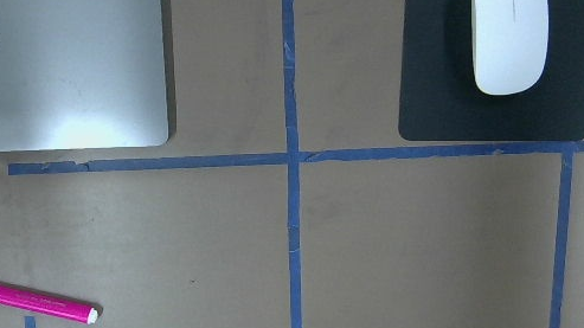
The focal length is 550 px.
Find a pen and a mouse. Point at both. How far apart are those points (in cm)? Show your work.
Pen: at (25, 297), depth ≈ 49.7 cm
Mouse: at (509, 21), depth ≈ 43.5 cm
Offset across the image ≈ 47.1 cm
Depth offset = 49.7 − 43.5 = 6.2 cm
Straight-line distance = √(offset across the image² + depth offset²) = √(47.1² + 6.2²) = 47.5 cm
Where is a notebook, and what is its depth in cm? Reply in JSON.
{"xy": [7, 30], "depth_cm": 45.3}
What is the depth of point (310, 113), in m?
0.471
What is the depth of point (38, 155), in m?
0.479
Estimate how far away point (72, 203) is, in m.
0.488
